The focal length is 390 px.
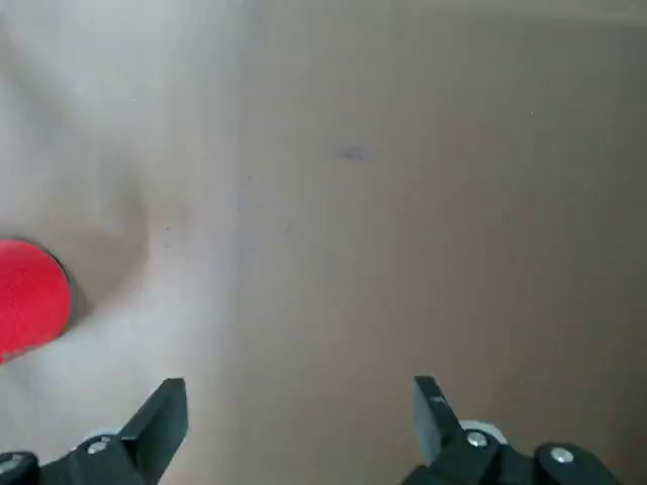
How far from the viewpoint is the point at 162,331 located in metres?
0.641

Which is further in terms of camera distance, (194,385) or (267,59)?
(194,385)

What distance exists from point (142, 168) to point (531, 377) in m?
0.710

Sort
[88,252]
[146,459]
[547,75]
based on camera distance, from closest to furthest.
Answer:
1. [146,459]
2. [547,75]
3. [88,252]

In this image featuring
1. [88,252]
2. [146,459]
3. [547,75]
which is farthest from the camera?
[88,252]

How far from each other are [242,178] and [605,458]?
753 millimetres

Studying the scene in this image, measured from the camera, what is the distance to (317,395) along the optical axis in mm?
649

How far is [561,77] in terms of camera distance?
0.579 metres

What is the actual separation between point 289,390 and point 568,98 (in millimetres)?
631

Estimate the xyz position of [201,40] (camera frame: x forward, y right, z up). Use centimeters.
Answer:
(58.5, -18.5, 30.6)

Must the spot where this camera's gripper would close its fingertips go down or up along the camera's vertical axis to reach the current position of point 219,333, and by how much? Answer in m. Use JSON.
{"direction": "down", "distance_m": 0.092}

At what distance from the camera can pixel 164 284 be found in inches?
24.85

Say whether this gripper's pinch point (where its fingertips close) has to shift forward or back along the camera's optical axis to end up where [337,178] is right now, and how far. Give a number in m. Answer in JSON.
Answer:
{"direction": "forward", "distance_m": 0.449}

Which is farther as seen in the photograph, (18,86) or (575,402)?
(575,402)

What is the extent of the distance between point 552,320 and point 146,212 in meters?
0.672

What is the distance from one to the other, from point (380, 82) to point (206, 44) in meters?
0.268

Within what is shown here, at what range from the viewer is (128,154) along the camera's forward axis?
607mm

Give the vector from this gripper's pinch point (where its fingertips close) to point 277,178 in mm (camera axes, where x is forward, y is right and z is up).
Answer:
(451, -65, 157)

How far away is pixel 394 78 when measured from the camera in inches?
23.03

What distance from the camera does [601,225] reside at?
60.5cm

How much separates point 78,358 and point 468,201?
68.7cm

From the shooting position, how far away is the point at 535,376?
0.636 meters

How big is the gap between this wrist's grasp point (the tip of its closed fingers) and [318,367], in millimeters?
509

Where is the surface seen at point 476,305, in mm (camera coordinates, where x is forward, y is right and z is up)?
(624, 243, -98)

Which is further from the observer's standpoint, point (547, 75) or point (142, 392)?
point (142, 392)

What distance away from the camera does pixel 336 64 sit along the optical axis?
58.4cm

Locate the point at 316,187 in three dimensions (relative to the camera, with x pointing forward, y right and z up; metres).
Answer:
(0.607, -0.012, 0.088)
